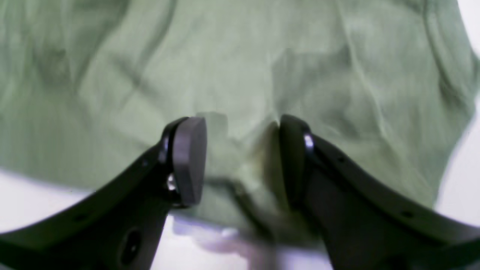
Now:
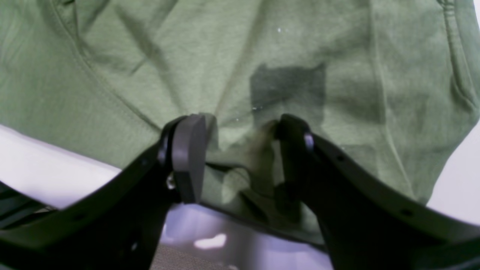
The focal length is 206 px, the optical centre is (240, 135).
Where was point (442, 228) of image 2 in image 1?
on the gripper
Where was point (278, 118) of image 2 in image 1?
moved
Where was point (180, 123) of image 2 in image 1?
on the gripper
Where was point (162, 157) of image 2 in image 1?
on the gripper
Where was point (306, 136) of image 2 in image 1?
on the gripper
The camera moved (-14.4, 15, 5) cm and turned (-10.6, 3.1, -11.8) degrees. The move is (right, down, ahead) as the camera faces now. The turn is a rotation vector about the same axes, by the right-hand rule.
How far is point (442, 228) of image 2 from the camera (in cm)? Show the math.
In image 1: it moves with the camera, so can't triangulate
Depth ≈ 4.5 cm
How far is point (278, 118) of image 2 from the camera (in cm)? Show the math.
In image 1: it moved, so can't triangulate
Depth ≈ 11.6 cm
